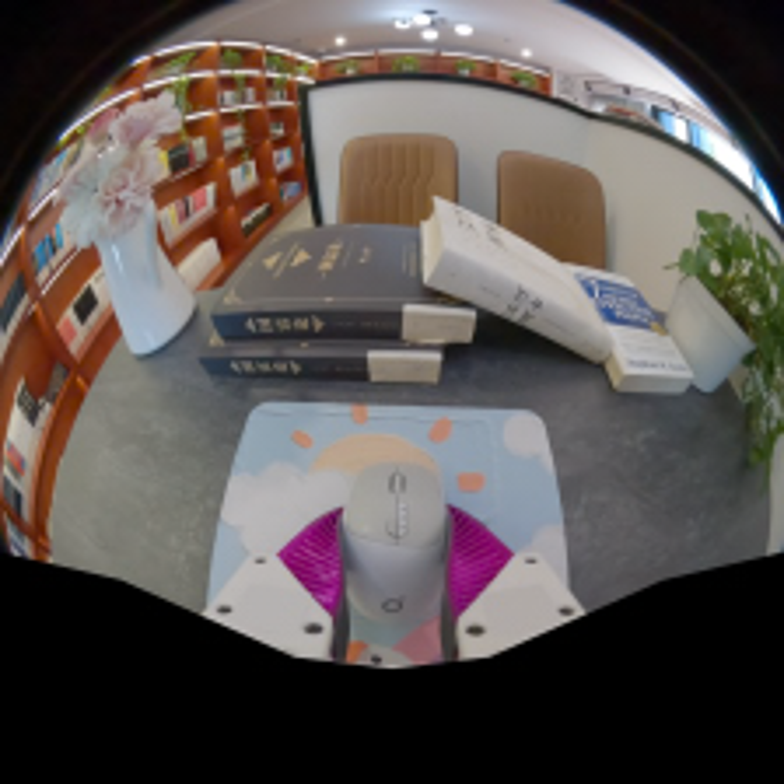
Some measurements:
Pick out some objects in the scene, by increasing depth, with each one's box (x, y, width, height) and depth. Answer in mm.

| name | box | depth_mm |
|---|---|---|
| white book | [420, 196, 192, 168] | 209 |
| light blue mouse pad | [206, 402, 361, 204] | 221 |
| white book | [567, 266, 126, 130] | 242 |
| thick dark gray book | [214, 224, 262, 119] | 255 |
| thick dark gray book | [200, 332, 241, 53] | 259 |
| brown chair | [497, 150, 109, 120] | 678 |
| brown chair | [336, 133, 122, 95] | 871 |

